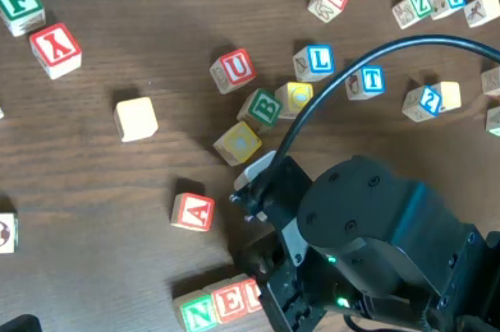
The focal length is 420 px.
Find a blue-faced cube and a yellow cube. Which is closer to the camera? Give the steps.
Blue-faced cube: at (365, 84), depth ≈ 46.0 cm
Yellow cube: at (237, 143), depth ≈ 39.7 cm
Compare the depths: 39.7 < 46.0
Closer: yellow cube
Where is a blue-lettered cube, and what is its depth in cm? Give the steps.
Pixel: (422, 102)
Edges: (403, 109), (441, 98)
Size in the image = sqrt((441 - 403)^2 + (109 - 98)^2) = 40 px
True size ≈ 4.5 cm
Distance = focal length * true size / size in the image = 420 * 4.5 / 40 = 47.2 cm
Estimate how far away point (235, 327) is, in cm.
41.5
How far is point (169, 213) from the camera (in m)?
0.399
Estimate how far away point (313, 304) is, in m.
0.314
